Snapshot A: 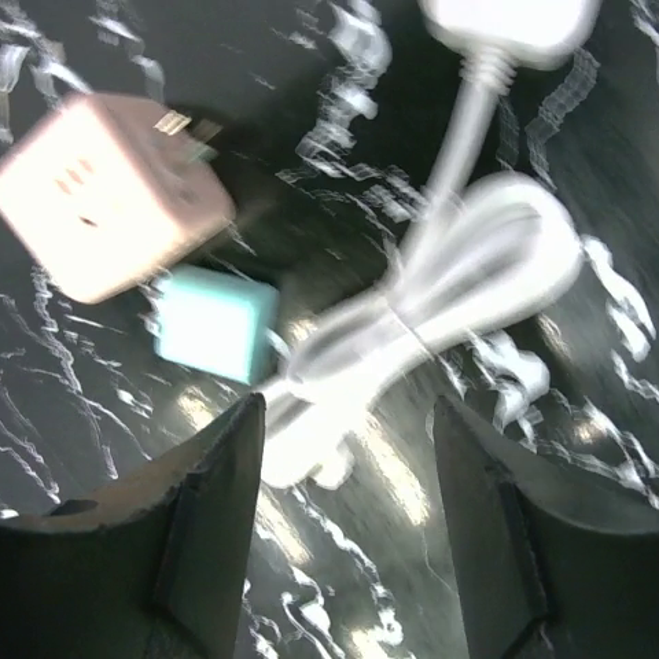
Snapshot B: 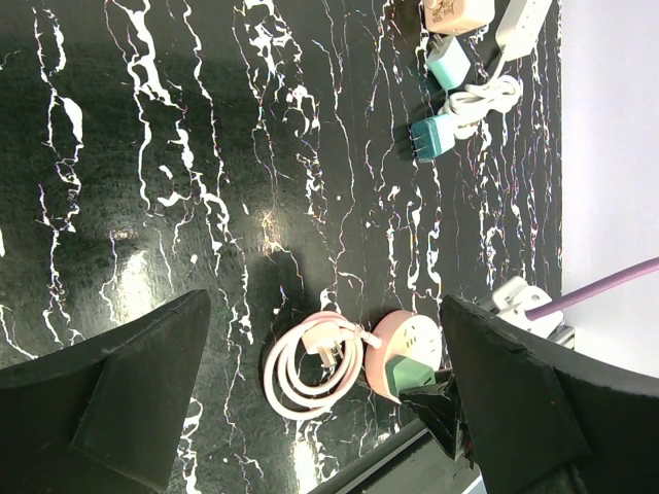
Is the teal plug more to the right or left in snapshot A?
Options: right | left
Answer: left
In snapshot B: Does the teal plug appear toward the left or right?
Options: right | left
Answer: right
